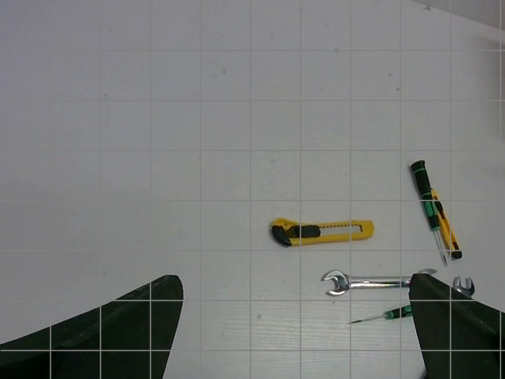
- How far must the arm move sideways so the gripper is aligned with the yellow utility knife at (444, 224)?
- right 185mm
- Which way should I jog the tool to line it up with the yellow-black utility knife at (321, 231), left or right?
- right
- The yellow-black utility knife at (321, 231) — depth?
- around 441mm
